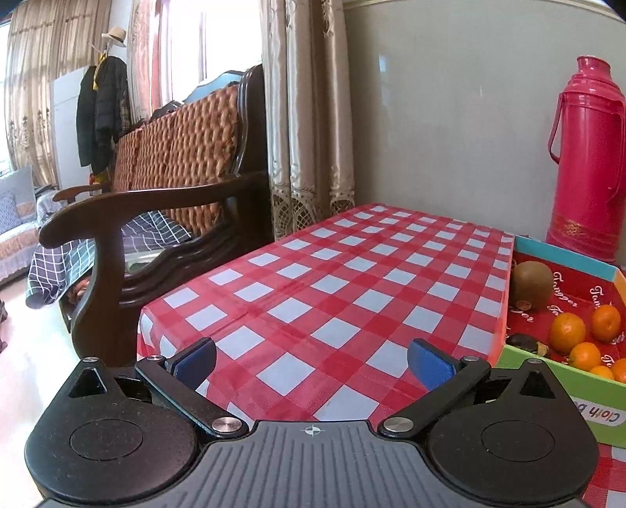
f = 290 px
Of the surface at (430, 270) and the surface at (82, 173), the shallower in depth is the surface at (430, 270).
Of the two, the surface at (184, 67) and the surface at (333, 151), the farther is the surface at (184, 67).
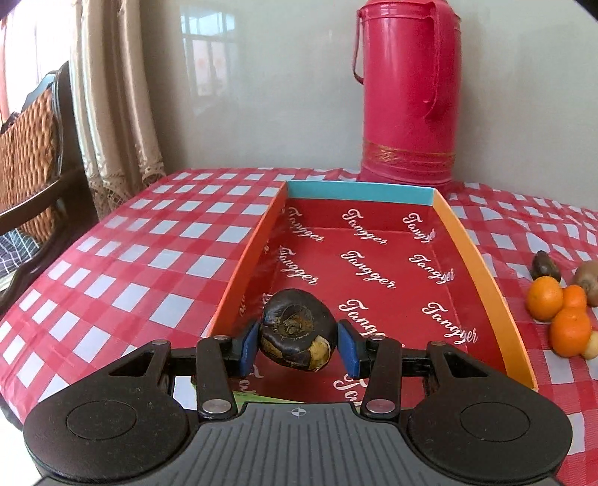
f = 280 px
Of the surface at (440, 227) and the surface at (365, 126), the shallower in depth is the surface at (440, 227).
Of the two, the surface at (328, 242) and the surface at (193, 58), the farther is the surface at (193, 58).
